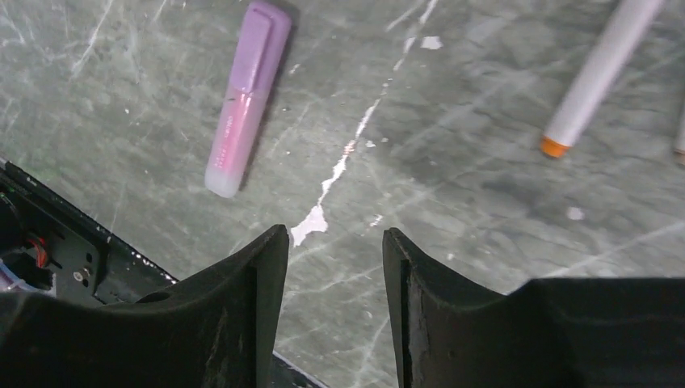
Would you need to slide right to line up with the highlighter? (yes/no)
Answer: no
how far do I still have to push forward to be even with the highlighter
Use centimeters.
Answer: 8.2
